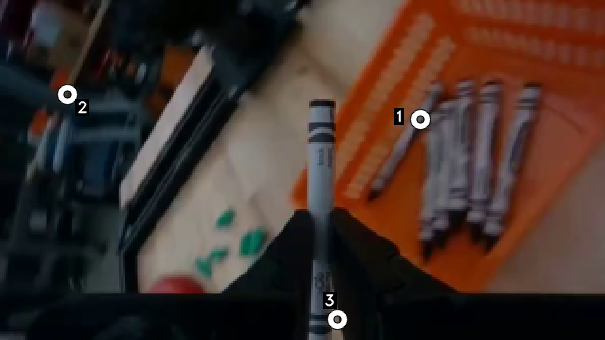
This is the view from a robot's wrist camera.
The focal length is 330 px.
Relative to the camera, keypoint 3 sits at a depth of twenty-two centimetres.
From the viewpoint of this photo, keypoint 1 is twenty-one centimetres away.
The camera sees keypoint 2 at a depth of one hundred seventy-two centimetres.
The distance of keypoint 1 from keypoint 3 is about fourteen centimetres.
